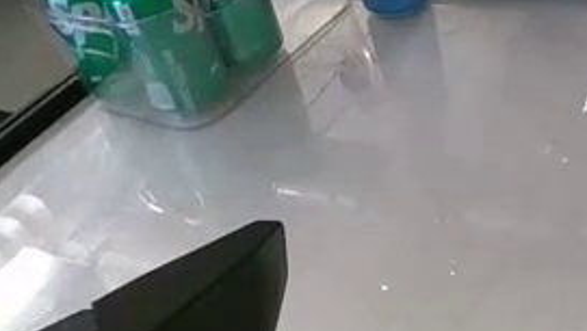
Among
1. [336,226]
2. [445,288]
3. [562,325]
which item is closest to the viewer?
[562,325]

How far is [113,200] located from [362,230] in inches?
7.91

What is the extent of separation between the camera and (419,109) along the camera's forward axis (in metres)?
0.533

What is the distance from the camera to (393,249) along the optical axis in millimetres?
431

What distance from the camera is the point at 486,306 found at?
1.232 ft

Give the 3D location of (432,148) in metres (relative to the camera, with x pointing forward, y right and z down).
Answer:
(0.494, 0.099, -0.012)

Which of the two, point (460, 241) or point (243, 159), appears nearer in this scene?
point (460, 241)

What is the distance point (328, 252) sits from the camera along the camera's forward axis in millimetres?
446

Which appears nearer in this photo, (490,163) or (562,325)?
(562,325)

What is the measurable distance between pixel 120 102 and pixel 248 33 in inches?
4.89

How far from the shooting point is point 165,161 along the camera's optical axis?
576mm

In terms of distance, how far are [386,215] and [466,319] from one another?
0.101 m

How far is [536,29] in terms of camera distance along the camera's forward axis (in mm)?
575

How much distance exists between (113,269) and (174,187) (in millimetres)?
78

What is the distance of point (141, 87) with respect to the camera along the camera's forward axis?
1.998 feet

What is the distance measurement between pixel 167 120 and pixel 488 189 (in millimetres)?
285

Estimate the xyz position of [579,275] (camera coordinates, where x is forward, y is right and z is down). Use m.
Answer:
(0.370, 0.158, 0.062)

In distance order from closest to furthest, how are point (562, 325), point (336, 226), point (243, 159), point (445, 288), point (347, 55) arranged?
point (562, 325) → point (445, 288) → point (336, 226) → point (243, 159) → point (347, 55)

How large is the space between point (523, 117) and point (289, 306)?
214 millimetres

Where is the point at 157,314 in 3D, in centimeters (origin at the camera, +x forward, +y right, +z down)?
(7.8, -1.3, 1.5)

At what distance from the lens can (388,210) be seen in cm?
45.7

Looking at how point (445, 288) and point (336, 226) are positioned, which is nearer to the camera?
point (445, 288)

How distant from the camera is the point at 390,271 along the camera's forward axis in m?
0.417
